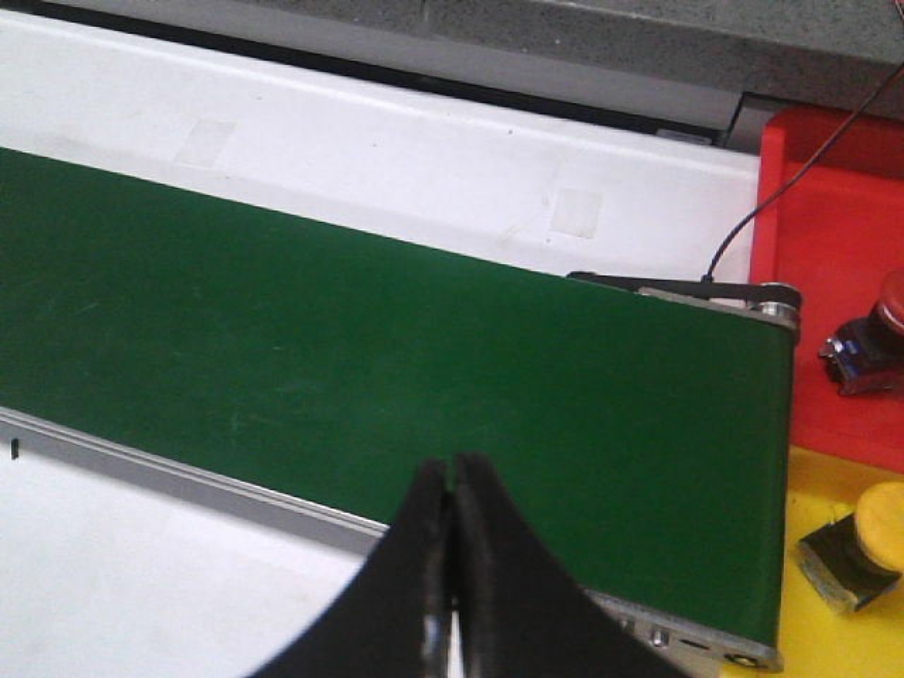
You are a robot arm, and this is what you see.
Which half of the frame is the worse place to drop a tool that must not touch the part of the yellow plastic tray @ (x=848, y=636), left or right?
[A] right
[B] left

A

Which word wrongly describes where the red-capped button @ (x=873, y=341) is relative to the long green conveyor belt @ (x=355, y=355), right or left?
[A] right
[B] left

B

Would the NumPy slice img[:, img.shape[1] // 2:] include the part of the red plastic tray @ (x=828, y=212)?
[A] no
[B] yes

B

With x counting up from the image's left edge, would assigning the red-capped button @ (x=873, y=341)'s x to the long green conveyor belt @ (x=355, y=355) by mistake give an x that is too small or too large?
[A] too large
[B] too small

A

